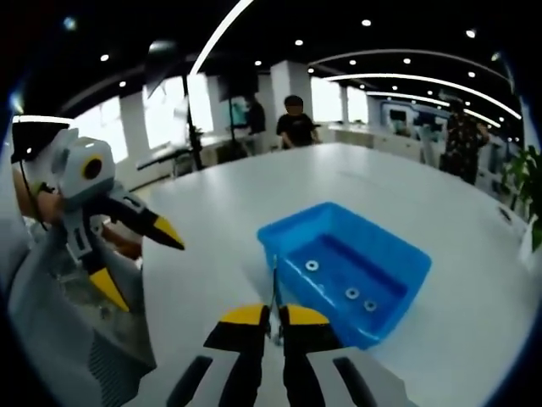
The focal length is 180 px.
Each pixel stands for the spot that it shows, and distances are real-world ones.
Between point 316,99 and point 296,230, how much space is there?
5.240 metres

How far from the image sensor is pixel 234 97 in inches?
60.75

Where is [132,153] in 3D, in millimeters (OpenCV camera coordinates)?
(-3180, -1442, 2944)

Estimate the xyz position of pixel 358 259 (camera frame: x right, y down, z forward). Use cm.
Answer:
(11.2, 5.5, 21.3)

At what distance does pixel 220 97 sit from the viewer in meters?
1.656

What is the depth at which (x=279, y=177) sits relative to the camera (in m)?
0.529

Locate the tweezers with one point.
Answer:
[274,283]

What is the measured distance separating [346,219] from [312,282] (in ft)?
0.390

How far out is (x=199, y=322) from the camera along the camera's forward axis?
0.158 meters

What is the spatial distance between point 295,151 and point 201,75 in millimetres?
3948

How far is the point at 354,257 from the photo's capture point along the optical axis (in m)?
0.217

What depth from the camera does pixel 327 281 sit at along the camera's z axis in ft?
0.642

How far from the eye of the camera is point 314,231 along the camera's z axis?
253 millimetres

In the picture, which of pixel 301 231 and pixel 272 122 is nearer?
pixel 301 231

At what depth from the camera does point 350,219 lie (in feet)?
0.730

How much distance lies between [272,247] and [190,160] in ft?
7.100

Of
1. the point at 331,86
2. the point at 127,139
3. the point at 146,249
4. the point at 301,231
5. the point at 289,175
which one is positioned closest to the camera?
the point at 301,231

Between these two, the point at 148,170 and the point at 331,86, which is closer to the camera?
the point at 148,170
